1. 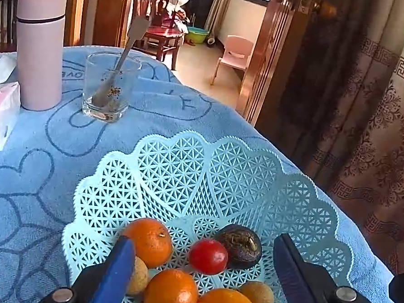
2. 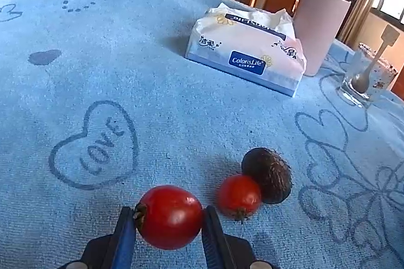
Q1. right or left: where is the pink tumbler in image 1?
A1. left

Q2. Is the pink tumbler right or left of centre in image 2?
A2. right

